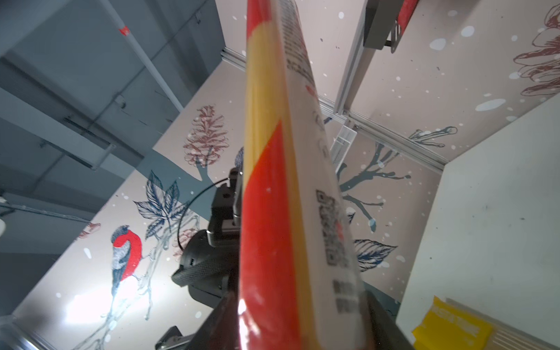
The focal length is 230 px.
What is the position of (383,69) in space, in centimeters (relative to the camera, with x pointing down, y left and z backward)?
(-28.6, -30.3, -64.7)

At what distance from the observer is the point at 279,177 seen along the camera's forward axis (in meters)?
0.082

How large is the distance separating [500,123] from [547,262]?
1.342ft

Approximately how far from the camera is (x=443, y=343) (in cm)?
37.5

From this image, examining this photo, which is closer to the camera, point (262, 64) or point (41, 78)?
point (262, 64)

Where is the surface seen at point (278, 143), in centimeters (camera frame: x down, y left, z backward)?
(-1.1, 0.0, -8.9)

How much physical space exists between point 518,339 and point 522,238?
15.4 cm

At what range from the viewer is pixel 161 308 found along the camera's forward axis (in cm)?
71.3

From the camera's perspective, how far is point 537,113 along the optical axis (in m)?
0.438

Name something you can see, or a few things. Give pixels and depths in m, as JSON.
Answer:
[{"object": "packet", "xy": [284, 216], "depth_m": 0.076}]

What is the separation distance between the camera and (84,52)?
234.2 cm

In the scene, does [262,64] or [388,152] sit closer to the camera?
[262,64]

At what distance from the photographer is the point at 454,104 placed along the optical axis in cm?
59.9

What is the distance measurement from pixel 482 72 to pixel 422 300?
0.524 metres

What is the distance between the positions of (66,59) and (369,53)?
280.0cm

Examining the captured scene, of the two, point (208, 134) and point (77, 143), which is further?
point (77, 143)

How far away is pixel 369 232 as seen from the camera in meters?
0.751

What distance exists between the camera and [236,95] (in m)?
0.932
